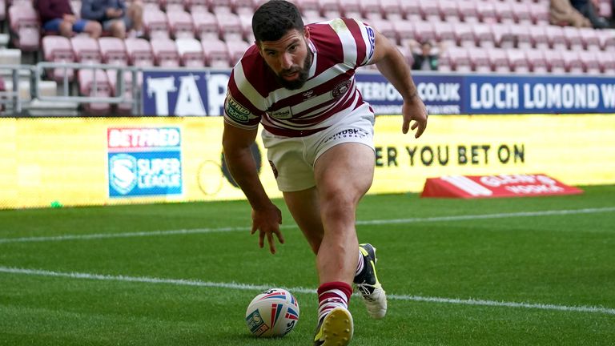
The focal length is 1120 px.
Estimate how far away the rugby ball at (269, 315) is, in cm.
565.6
